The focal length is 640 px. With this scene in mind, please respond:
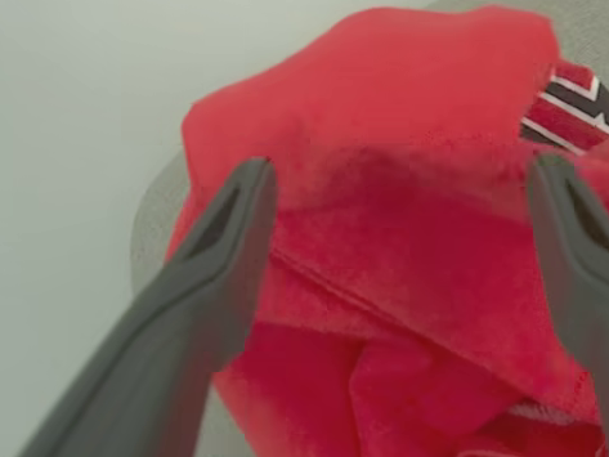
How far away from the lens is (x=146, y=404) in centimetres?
7.2

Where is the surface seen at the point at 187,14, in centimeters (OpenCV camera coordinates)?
(-8.0, -14.7, 43.3)

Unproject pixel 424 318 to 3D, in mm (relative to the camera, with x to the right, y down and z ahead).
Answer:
(26, 19, 140)

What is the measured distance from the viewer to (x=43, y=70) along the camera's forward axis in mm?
426

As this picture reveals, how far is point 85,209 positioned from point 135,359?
474 mm

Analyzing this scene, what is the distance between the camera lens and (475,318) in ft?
0.453

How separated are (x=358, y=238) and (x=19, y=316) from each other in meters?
0.516

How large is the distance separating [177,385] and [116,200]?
1.555 feet

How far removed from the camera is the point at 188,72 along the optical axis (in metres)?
0.465

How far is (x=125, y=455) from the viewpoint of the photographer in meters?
0.068

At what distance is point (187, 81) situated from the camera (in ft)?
1.538

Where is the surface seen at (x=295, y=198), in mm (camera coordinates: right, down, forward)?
(-2, -7, 139)

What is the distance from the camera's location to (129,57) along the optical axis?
0.442 m

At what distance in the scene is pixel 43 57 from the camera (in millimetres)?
421

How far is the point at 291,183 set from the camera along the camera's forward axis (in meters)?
0.137
